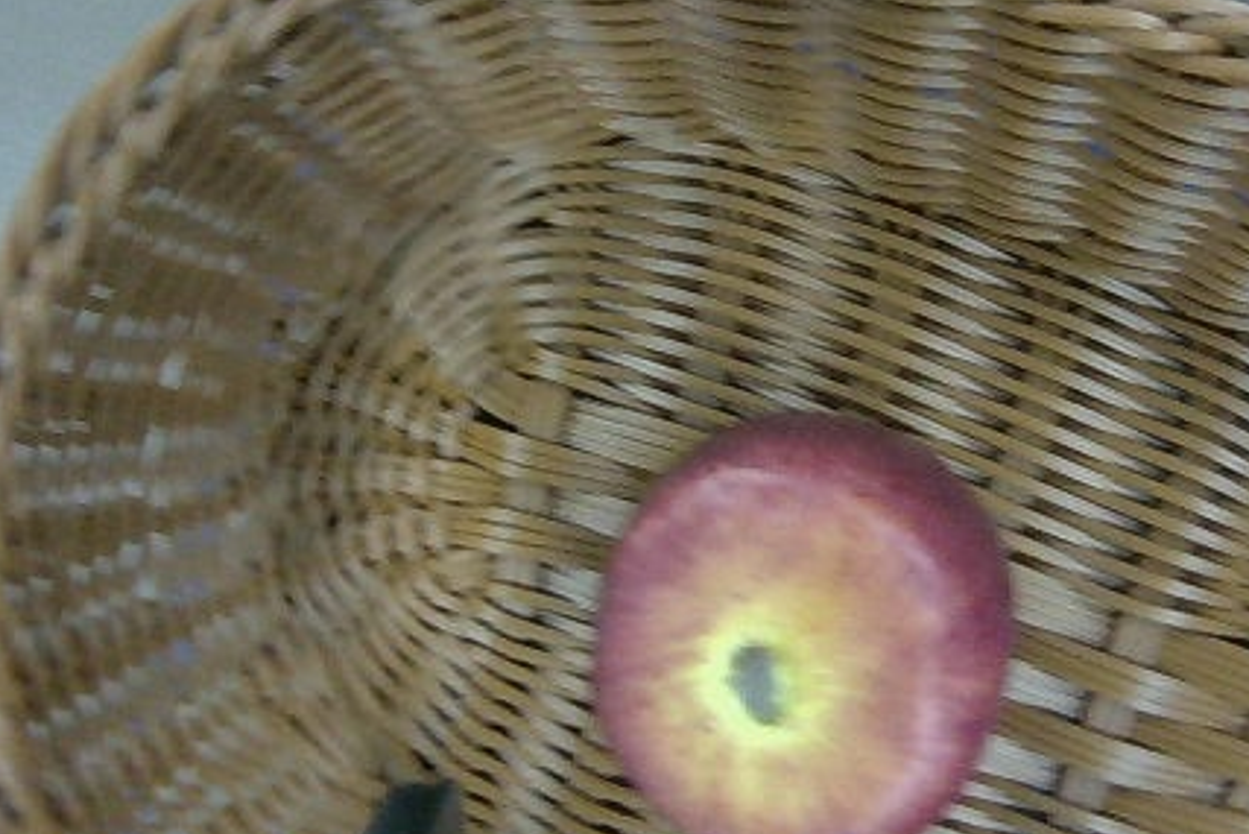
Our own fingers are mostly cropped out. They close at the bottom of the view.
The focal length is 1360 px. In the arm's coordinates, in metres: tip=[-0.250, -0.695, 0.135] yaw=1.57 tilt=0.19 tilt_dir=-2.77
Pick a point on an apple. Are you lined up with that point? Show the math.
Apple: pixel (805, 592)
Spot straight below the gripper: (871, 688)
Error right in the image ≈ -0.010 m
Error up in the image ≈ 0.016 m
Image right, in the arm's axes = (cos(yaw), sin(yaw)) = (cos(1.57), sin(1.57)) = (0.001, 1.000)
Image up, in the arm's axes = (-sin(yaw), cos(yaw)) = (-1.000, 0.001)
Move = error right × image right + error up × image up = -0.010 × (0.001, 1.000) + 0.016 × (-1.000, 0.001) = (-0.016, -0.010) m
Target = tip + move = (-0.250, -0.695) + (-0.016, -0.010) = (-0.266, -0.705) m
Distance to move = √((-0.016)² + (-0.010)²) = 0.019 m
Lined up (within 0.02 m)? 0.019 < 0.02, so yes
